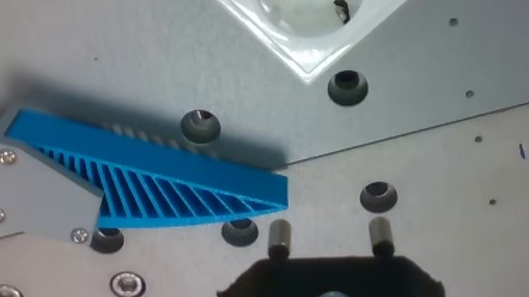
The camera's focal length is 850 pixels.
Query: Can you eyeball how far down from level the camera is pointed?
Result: 60°.
